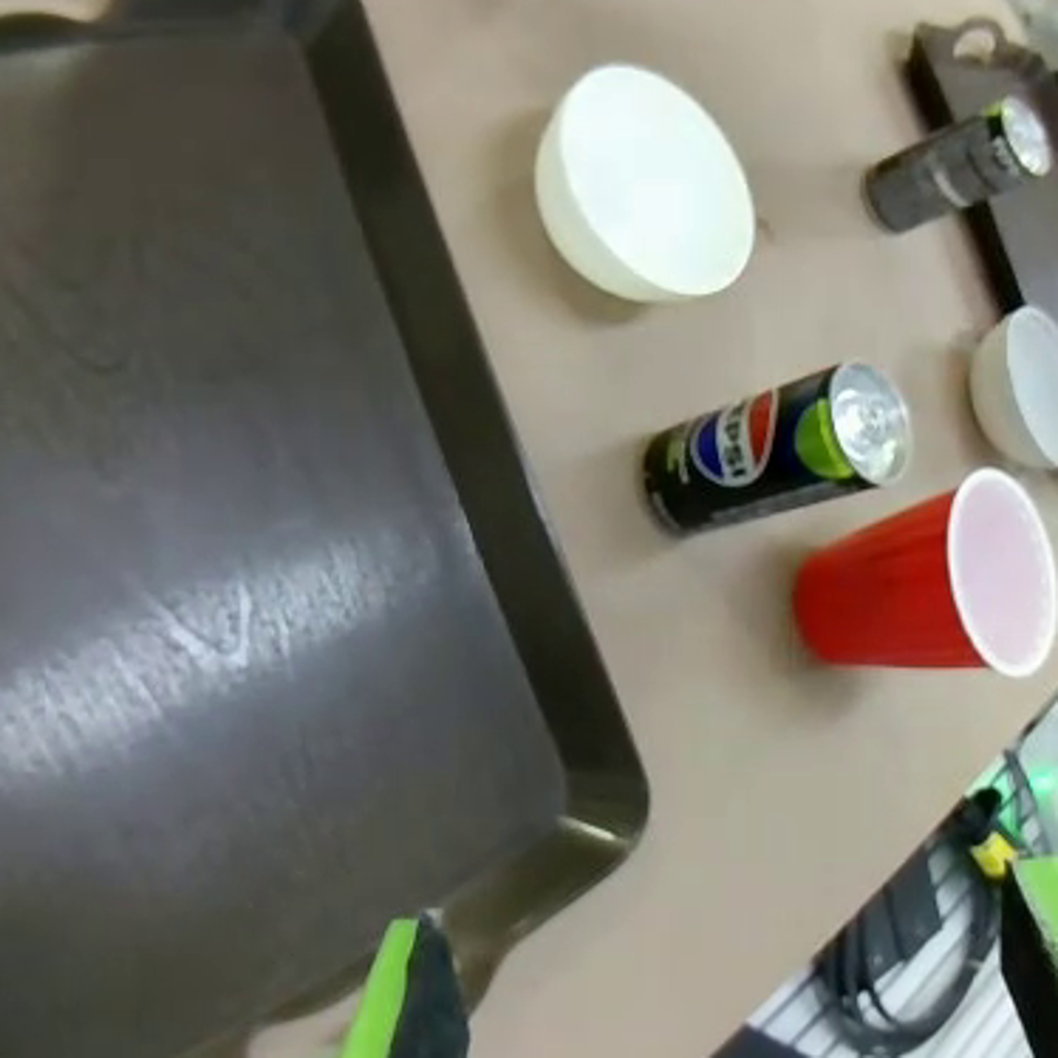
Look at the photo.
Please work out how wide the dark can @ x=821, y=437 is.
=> Best guess: 5 centimeters.
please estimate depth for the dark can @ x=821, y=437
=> I'd say 39 centimeters.
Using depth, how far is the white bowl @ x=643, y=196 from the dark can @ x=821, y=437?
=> About 16 centimeters, straight-line.
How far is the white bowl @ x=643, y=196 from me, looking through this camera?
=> Around 47 centimeters.
